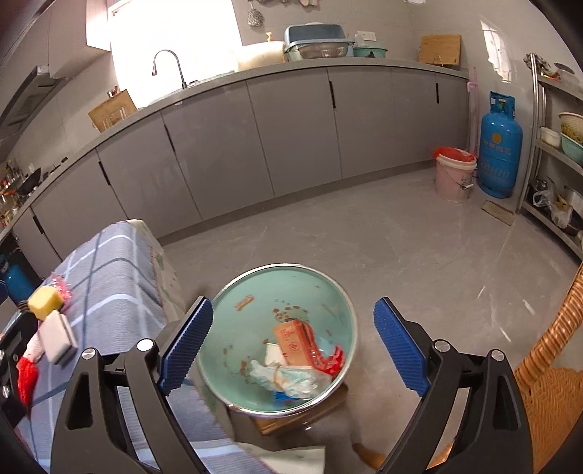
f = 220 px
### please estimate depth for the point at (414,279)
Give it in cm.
The distance from the camera to the point at (414,279) comes out to 74.0 cm.

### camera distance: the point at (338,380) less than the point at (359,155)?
yes

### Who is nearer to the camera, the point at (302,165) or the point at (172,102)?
In the depth comparison of the point at (302,165) and the point at (172,102), the closer one is the point at (172,102).

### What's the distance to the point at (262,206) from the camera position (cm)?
The image puts the point at (262,206) at a depth of 123.7 cm.

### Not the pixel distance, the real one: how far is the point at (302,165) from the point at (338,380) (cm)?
Straight-line distance, the point at (302,165) to the point at (338,380): 109.3 cm.

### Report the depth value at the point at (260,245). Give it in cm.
Measured from the camera, the point at (260,245) is 106.2 cm away.

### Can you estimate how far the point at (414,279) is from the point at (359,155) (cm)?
Straight-line distance, the point at (359,155) to the point at (414,279): 78.0 cm.

